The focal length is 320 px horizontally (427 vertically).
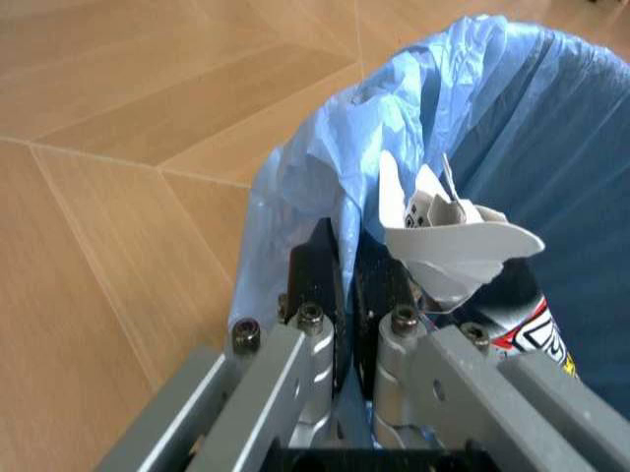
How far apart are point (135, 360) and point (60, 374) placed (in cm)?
8.2

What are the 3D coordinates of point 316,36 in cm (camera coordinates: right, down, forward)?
(1.0, -39.6, 83.4)

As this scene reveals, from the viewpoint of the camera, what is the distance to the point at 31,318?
15.87 inches

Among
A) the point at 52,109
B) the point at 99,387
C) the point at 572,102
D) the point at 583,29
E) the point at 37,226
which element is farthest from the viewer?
the point at 583,29

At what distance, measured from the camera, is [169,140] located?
1.890 ft

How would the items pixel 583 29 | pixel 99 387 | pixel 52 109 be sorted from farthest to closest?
pixel 583 29 → pixel 52 109 → pixel 99 387

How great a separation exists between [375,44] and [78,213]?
2.507 ft

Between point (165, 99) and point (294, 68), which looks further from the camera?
point (294, 68)

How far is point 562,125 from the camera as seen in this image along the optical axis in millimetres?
179

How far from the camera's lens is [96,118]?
1.849 ft

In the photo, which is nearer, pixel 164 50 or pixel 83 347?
pixel 83 347

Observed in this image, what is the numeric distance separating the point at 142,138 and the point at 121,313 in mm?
254

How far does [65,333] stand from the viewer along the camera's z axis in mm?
404

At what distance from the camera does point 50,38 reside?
24.72 inches

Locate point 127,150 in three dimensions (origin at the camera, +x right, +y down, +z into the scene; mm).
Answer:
(-320, -113, 546)

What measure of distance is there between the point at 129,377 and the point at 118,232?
17.0 cm

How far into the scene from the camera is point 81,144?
20.99 inches

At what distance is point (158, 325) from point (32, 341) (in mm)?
144

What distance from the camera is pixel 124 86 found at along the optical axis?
2.007ft

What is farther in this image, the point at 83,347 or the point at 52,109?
the point at 52,109

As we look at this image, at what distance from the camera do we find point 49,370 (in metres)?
0.38

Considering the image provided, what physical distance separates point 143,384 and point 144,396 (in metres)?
0.01

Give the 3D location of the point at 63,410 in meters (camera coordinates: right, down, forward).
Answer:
(-0.292, 0.151, 0.370)
